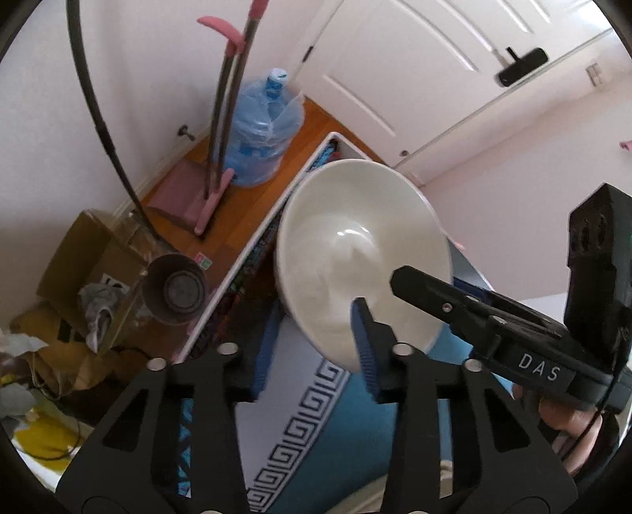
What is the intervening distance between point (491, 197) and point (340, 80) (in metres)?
0.839

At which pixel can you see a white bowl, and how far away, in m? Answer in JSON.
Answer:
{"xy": [356, 253], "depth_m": 0.172}

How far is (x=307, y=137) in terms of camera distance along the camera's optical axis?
1.084 meters

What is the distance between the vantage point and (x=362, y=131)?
1.142 m

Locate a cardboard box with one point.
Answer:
[91, 261]

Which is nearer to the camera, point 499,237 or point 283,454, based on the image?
point 283,454

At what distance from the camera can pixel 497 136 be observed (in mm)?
743

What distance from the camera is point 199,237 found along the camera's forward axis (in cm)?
82.2

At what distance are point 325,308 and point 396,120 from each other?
1123mm

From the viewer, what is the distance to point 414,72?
73.4 centimetres

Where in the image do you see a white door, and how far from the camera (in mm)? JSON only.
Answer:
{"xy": [415, 79], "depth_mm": 760}

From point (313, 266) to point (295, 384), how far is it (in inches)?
3.11

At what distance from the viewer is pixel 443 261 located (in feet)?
0.493

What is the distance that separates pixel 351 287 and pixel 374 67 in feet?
3.434

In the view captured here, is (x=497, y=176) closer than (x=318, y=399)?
No

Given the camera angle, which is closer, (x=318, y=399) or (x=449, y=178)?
(x=318, y=399)

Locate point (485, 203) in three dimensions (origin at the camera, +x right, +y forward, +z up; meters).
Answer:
(0.666, 0.769, 0.185)

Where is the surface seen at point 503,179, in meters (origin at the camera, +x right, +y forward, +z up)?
(0.745, 0.719, 0.281)

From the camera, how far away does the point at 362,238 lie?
0.175m

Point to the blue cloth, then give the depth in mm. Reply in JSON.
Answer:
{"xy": [316, 447], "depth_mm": 133}

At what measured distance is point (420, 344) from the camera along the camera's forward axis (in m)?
0.137
